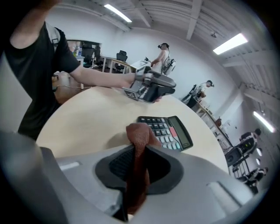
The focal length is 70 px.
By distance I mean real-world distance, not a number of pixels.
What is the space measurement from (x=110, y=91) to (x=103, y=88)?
0.144ft

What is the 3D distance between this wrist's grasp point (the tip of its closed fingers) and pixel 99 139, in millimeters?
90

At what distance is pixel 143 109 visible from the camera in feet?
0.861

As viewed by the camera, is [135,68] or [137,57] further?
[137,57]

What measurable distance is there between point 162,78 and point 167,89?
2.25 inches

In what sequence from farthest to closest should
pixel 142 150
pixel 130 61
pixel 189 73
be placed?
pixel 130 61, pixel 189 73, pixel 142 150

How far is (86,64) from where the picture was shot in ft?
5.405

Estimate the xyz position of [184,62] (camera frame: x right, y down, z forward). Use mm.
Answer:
(1762, -1993, 1992)

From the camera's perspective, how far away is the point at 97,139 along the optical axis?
127 millimetres

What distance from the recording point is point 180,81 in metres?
2.409

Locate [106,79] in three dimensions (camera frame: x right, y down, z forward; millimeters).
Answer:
(-147, -141, 252)

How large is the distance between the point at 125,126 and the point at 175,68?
316.6cm

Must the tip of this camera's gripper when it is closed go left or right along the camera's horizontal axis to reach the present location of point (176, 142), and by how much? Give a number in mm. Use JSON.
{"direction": "right", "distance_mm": 104}

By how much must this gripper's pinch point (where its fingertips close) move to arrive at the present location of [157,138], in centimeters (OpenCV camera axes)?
(4.9, 1.1, 4.8)

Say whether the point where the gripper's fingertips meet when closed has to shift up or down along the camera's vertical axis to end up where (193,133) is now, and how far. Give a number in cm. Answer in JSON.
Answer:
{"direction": "down", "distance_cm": 6.3}

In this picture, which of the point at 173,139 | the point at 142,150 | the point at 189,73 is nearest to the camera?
the point at 142,150

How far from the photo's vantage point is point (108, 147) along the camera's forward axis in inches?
4.87

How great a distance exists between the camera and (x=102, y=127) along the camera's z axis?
150mm

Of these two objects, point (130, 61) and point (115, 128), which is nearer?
point (115, 128)

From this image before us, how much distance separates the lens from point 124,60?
8.127 feet

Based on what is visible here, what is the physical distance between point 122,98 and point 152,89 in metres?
0.132

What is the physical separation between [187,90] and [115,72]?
11.912 feet

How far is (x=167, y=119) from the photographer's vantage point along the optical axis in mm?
213

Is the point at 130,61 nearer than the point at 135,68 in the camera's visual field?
No

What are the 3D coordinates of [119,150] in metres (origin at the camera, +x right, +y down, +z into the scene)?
(-0.027, 0.049, 0.075)

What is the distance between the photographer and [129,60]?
9.586ft

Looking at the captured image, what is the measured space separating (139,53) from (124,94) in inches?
140.72
